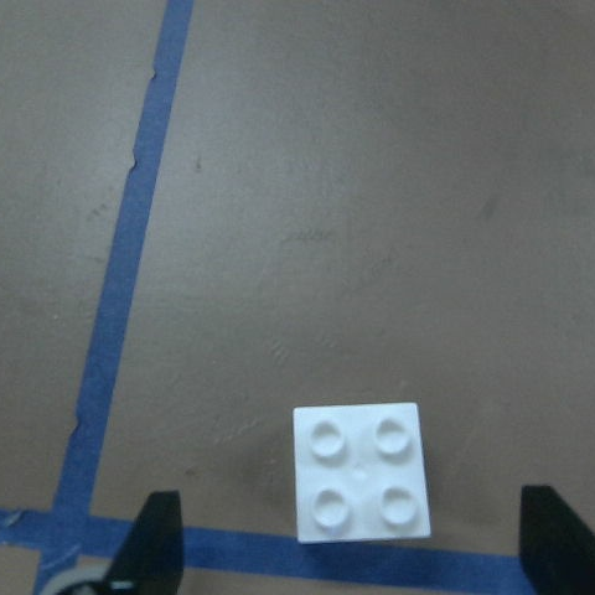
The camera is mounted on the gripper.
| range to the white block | 0.142 metres. |
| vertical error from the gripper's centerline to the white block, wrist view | Up 0.021 metres. |
